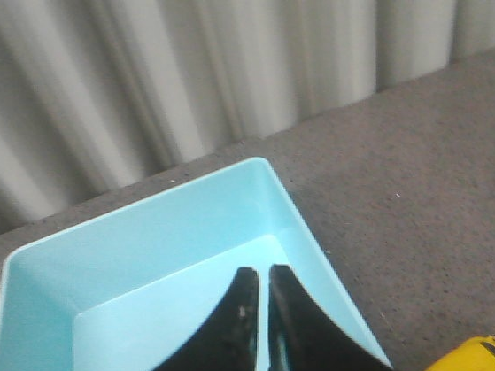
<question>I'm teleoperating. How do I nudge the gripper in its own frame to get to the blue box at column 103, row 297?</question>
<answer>left: 15.1cm, down: 17.6cm, forward: 27.7cm</answer>
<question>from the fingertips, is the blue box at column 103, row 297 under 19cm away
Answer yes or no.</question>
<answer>no</answer>
